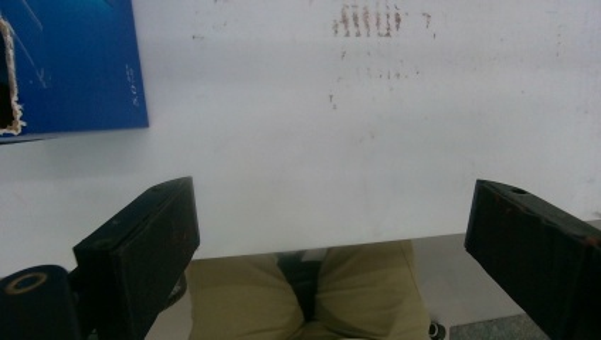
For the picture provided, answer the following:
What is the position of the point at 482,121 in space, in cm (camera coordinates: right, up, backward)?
(20.1, 5.4, -33.7)

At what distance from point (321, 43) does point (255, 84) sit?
7.5cm

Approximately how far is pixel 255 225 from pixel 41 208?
0.660 feet

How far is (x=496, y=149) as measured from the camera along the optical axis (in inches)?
13.64

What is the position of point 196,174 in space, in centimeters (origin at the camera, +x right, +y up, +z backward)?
(-10.3, -0.4, -30.3)

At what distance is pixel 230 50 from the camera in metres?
0.289

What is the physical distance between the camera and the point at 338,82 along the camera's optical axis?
307 millimetres

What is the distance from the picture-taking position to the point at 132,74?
251 mm

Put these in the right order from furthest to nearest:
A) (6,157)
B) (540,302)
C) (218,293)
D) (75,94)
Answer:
(218,293) > (6,157) > (75,94) > (540,302)

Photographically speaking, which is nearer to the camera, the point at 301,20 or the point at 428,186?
the point at 301,20

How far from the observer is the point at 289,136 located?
31.0 centimetres

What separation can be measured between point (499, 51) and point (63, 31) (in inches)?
14.93

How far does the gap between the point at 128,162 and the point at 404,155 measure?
0.279 meters

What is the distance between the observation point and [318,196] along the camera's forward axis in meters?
0.324

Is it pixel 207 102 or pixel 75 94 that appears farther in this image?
pixel 207 102

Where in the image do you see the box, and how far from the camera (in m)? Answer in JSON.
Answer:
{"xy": [70, 67], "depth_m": 0.161}

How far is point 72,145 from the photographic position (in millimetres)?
283

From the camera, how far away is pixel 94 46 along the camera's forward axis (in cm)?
18.9
